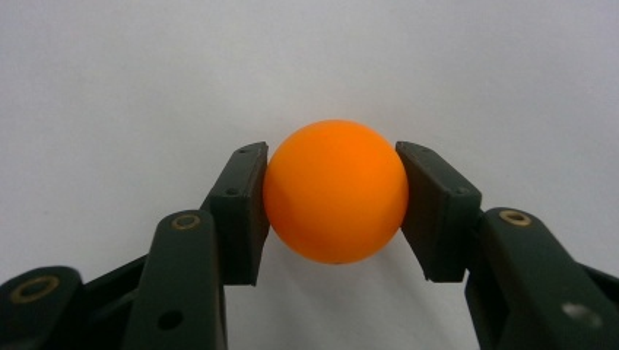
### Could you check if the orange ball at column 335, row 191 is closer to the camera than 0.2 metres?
yep

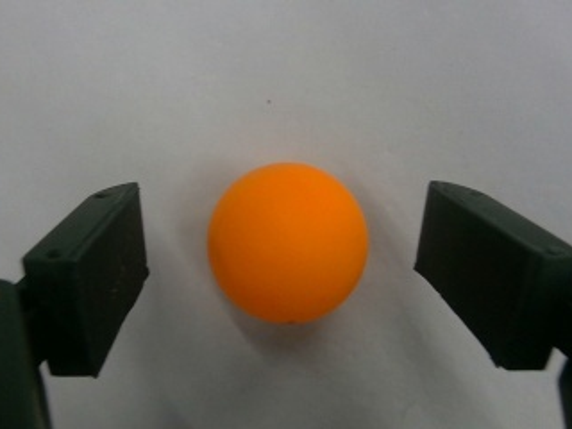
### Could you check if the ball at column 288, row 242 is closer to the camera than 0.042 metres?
nope

